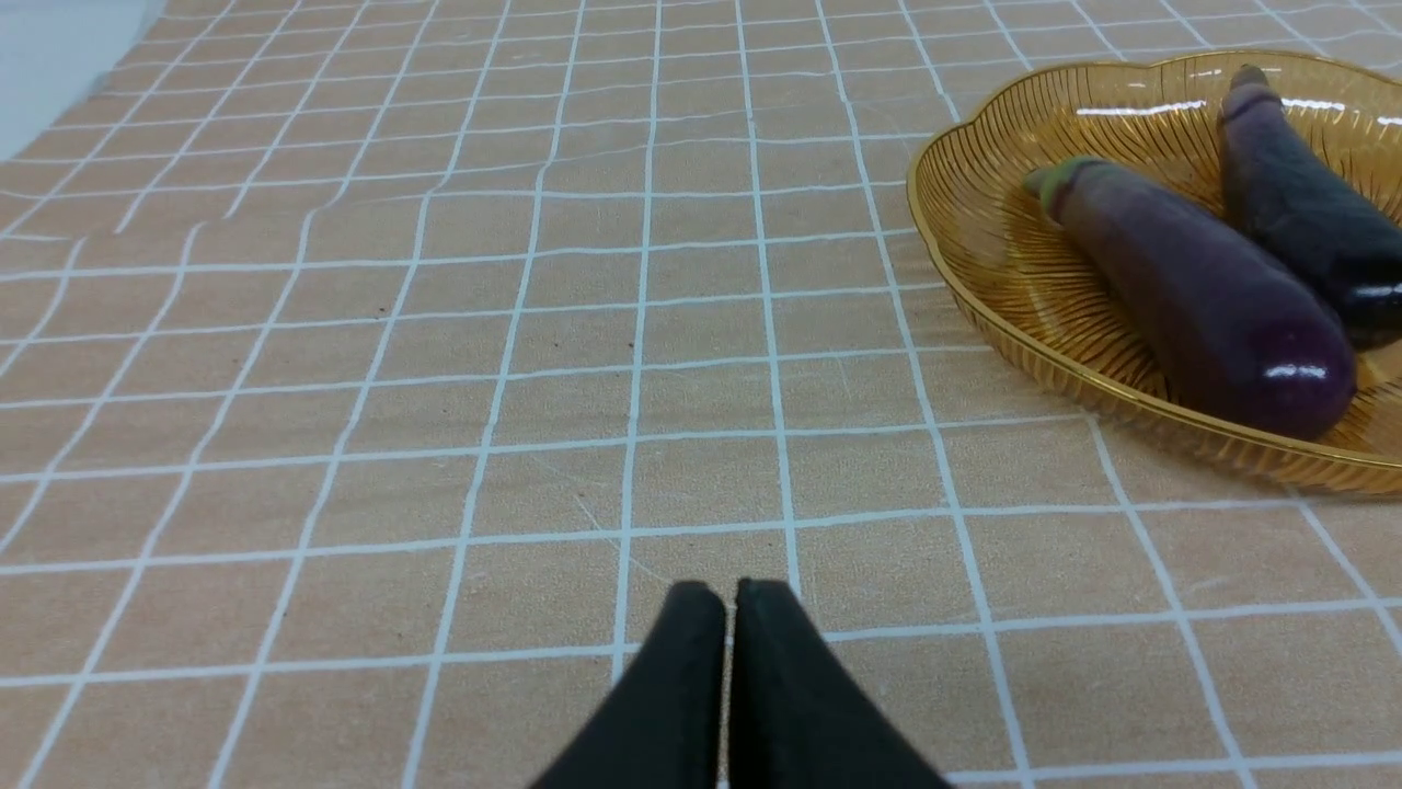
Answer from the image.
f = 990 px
[request] Could you estimate how far the eggplant @ (1239, 327) is from the camera (millimetres)? Number only.
[reply] 282
[request] From this photo, how wide is the eggplant @ (1239, 327) (millimetres)? Number only.
[reply] 43
